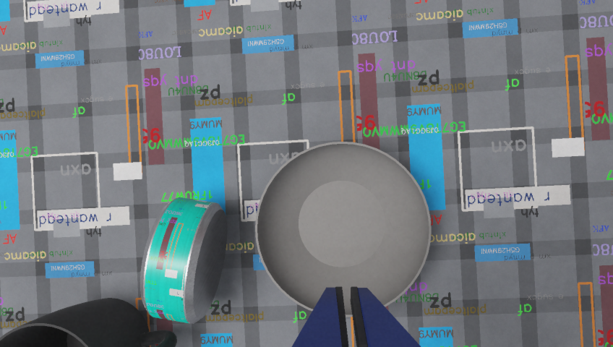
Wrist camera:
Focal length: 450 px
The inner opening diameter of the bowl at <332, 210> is 12.1 centimetres.
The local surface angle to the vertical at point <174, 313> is 46°.
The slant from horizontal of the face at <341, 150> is 63°.
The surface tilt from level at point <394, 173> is 57°.
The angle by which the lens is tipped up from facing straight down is 4°.
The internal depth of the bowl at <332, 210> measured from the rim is 3.6 centimetres.
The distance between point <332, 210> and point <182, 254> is 12.5 centimetres.
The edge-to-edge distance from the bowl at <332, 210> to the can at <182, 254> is 2.6 centimetres.
